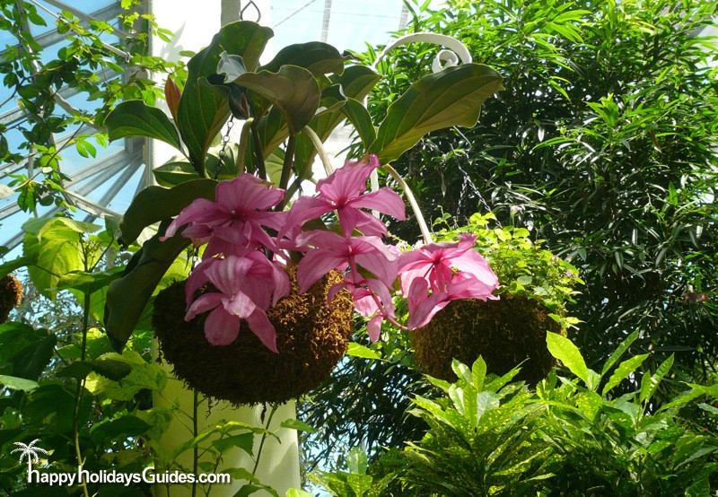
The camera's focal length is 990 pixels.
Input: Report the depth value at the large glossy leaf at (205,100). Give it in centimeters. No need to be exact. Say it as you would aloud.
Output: One hundred eighty-seven centimetres
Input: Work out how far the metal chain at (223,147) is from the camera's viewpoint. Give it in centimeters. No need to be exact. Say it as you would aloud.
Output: One hundred eighty-six centimetres
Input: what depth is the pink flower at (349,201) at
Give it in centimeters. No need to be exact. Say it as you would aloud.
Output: One hundred fifty-four centimetres
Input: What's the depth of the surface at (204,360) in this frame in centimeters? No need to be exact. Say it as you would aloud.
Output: One hundred seventy-seven centimetres
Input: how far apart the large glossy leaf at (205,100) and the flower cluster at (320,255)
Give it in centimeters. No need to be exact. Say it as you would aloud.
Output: Forty-nine centimetres
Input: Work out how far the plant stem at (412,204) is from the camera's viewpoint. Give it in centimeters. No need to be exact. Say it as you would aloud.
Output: One hundred seventy-four centimetres
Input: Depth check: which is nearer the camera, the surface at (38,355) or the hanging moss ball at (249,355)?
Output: The hanging moss ball at (249,355)
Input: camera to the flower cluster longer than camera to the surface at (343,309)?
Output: No
